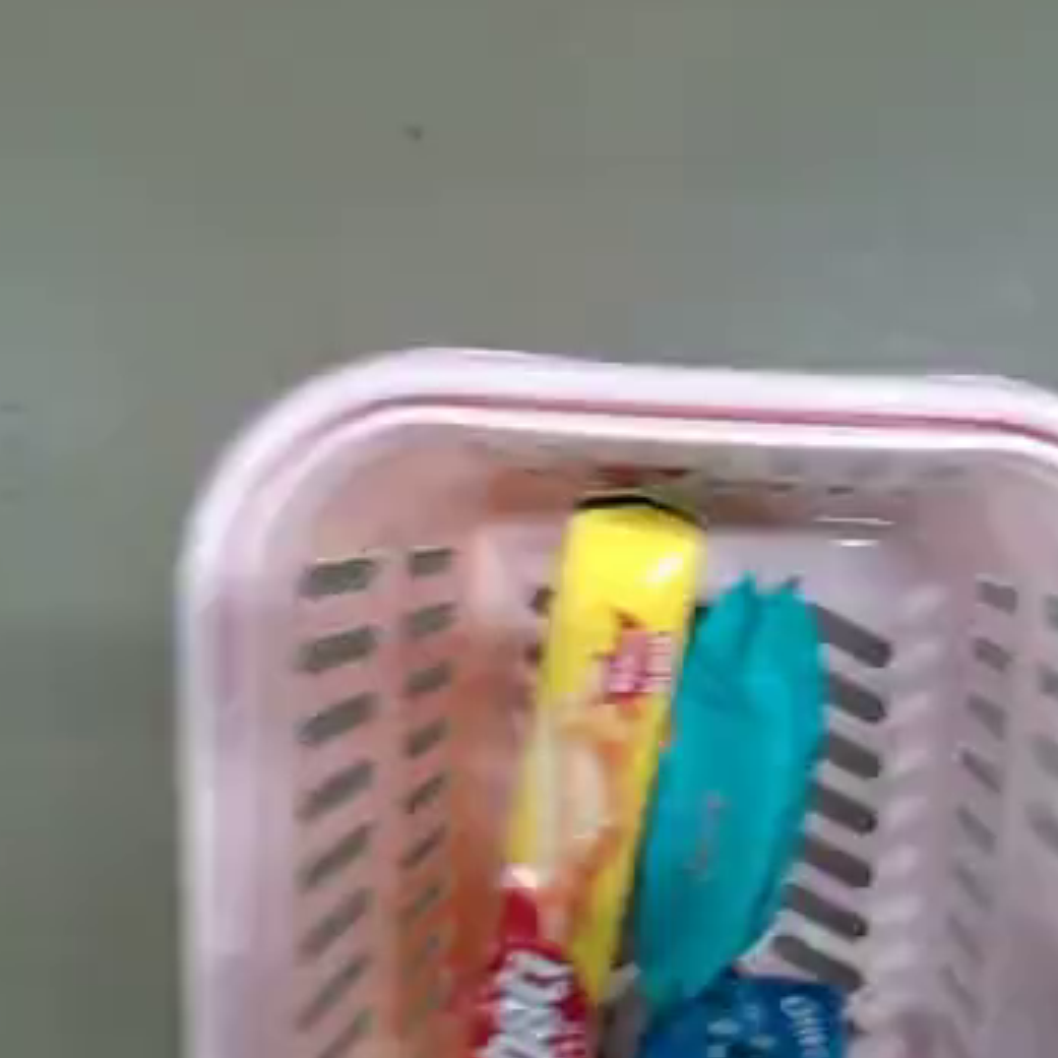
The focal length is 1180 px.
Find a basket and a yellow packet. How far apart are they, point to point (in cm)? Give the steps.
Basket: at (1010, 577), depth ≈ 31.0 cm
Yellow packet: at (632, 556), depth ≈ 27.7 cm
Difference in the image plane ≈ 9.8 cm
Depth difference = 31.0 - 27.7 = 3.3 cm
Straight-line distance = √(difference in the image plane² + depth difference²) = √(9.8² + 3.3²) = 10.3 cm
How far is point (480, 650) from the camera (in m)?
0.37
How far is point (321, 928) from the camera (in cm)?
27.3
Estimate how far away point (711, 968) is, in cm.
34.2
